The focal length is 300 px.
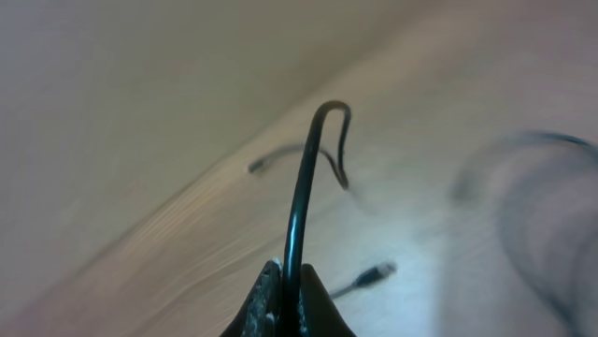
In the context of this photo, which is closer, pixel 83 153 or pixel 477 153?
pixel 477 153

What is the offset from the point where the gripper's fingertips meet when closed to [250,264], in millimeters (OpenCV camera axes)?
(-61, 96, 313)

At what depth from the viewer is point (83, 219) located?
18.63 inches

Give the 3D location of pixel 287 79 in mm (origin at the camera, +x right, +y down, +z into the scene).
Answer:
(-13, -123, 425)

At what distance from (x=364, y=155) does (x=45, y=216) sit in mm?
467

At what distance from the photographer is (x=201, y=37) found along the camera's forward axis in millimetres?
333

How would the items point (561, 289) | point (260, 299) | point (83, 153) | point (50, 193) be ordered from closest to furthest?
point (260, 299)
point (561, 289)
point (83, 153)
point (50, 193)

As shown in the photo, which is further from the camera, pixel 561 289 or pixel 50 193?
pixel 50 193

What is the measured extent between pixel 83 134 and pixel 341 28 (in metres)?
0.348

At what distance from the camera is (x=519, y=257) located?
0.947ft

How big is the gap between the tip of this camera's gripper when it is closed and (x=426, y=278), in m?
0.272

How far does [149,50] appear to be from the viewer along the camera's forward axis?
32.1 cm

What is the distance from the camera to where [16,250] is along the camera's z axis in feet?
1.526

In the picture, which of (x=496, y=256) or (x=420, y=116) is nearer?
(x=496, y=256)

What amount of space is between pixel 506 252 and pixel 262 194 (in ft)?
0.986

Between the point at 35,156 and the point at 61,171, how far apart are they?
0.036 meters

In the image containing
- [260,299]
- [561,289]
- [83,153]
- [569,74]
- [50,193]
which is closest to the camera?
[260,299]

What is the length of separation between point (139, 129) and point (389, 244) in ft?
1.118

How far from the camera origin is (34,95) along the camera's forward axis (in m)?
0.310

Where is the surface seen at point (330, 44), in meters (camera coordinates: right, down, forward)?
(0.046, -0.165, 0.408)

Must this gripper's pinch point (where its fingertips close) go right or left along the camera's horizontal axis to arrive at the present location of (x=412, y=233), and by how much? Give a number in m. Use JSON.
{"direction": "right", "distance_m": 0.130}

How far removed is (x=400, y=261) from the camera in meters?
0.332

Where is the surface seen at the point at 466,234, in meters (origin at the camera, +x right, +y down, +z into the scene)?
(0.178, 0.070, 0.315)

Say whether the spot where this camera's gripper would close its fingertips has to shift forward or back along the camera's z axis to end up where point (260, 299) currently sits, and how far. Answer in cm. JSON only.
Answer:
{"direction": "back", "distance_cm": 2.6}

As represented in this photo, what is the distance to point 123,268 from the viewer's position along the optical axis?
19.91 inches

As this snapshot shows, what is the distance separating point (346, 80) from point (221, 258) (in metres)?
0.320

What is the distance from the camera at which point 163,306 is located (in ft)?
1.446
